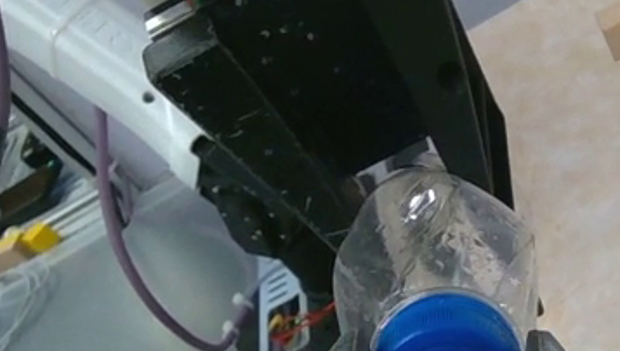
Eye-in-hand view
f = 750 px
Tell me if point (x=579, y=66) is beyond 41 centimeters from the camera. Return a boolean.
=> True
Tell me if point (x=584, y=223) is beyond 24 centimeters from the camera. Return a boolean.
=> True
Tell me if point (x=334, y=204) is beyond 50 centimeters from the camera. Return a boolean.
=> False
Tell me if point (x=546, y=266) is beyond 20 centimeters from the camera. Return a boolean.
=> True
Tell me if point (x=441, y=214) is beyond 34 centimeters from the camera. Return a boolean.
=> False
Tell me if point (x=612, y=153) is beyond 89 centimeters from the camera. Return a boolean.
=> False
